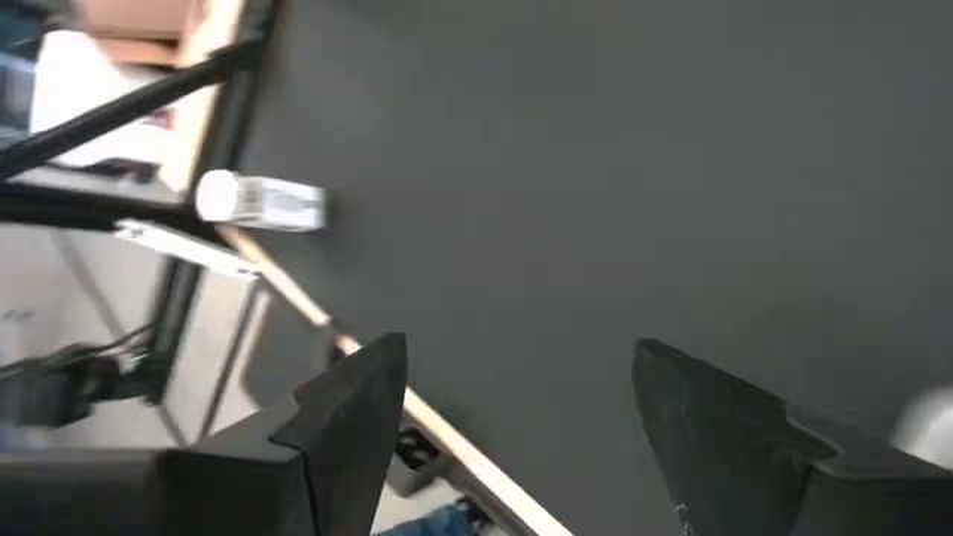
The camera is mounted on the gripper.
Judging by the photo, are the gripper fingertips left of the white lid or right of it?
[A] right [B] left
[A] right
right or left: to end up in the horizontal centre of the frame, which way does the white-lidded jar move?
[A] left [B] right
[B] right
